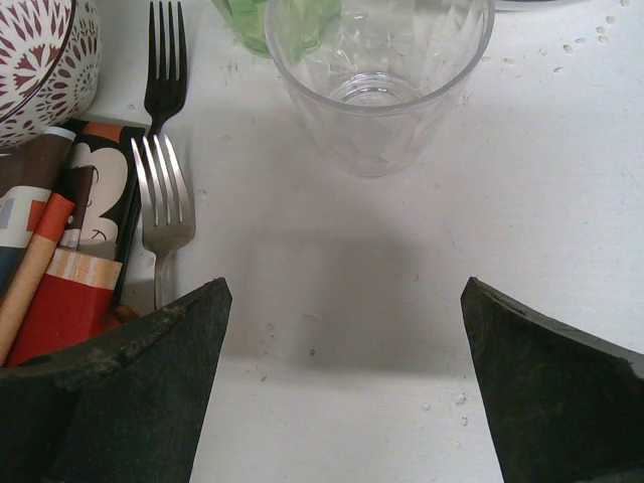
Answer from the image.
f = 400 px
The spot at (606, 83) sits 7.5 inches from the camera.
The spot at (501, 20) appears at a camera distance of 8.2 inches.
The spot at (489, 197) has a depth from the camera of 7.2 inches.
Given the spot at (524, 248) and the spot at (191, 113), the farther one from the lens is the spot at (191, 113).
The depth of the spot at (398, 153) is 6.4 inches.
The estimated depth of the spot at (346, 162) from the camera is 7.0 inches.
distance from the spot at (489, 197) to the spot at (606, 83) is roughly 3.3 inches
